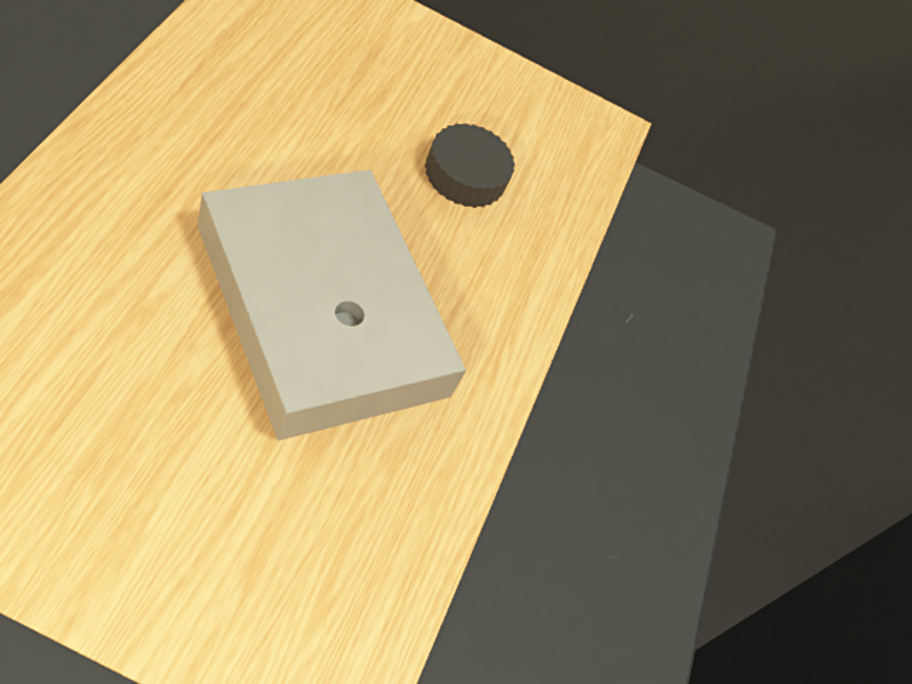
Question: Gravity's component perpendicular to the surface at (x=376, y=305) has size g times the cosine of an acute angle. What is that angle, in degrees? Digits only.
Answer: 0

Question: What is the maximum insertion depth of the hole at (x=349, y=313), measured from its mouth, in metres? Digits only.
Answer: 0.010

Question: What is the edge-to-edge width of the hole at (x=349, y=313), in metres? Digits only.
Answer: 0.015

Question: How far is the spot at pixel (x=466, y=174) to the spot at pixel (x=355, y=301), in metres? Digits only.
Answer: 0.132

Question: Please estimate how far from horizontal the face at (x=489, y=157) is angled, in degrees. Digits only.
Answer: 0

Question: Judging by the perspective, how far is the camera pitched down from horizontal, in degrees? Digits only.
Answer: 53

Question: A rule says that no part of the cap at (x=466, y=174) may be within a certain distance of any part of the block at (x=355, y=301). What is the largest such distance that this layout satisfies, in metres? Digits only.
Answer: 0.049

